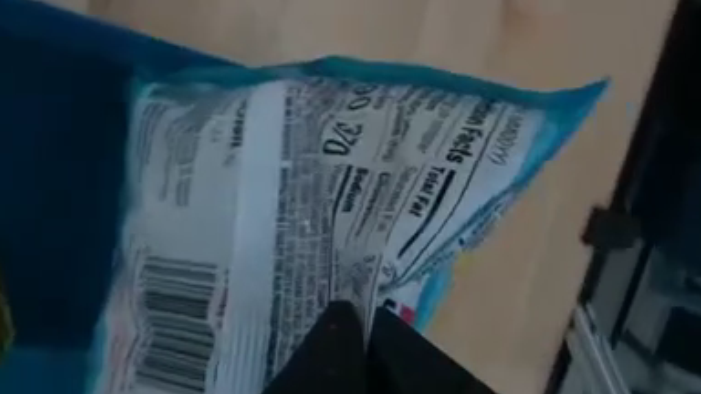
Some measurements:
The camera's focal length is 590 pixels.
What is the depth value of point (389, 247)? 11.0 centimetres from the camera.
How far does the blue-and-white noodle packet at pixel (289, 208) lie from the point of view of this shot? I'd say 11.7 centimetres.
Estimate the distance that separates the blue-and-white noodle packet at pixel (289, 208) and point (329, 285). Roughly 1.8 centimetres.
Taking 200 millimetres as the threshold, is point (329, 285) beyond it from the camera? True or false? false
